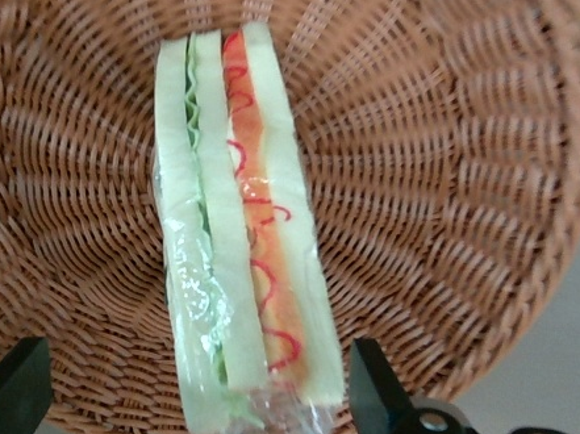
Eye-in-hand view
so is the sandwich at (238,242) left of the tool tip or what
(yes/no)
No
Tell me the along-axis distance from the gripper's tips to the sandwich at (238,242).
About 0.5 centimeters
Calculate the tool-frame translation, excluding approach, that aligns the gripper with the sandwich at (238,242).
1.1 centimeters to the right / 3.3 centimeters up
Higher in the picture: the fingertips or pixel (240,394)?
The fingertips
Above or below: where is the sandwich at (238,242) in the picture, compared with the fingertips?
Above
